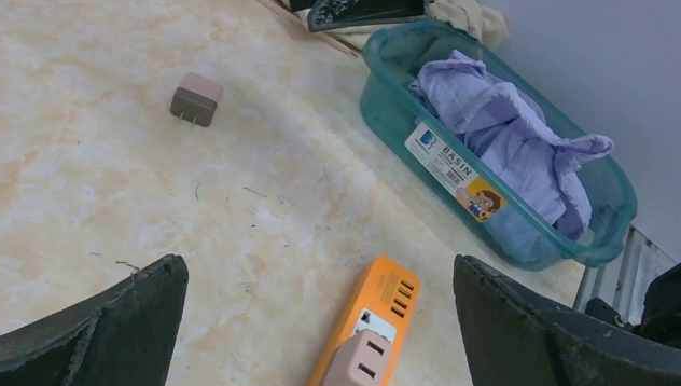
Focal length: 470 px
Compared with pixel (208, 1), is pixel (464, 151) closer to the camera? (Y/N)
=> Y
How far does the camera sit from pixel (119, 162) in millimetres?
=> about 394 millimeters
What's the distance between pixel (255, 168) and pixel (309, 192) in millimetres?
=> about 59 millimeters
